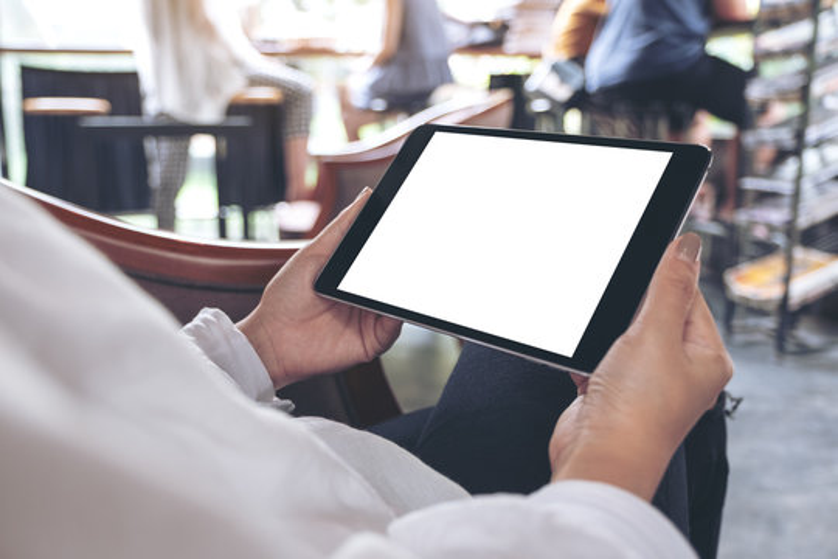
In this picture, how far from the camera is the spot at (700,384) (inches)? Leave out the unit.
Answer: 20.0
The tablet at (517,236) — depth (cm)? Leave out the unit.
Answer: 60.7
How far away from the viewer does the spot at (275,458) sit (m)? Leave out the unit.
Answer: 0.402
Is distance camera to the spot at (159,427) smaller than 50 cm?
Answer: yes
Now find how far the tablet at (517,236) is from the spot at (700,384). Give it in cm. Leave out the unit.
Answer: 14.1
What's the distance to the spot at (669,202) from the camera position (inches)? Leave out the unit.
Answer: 22.2
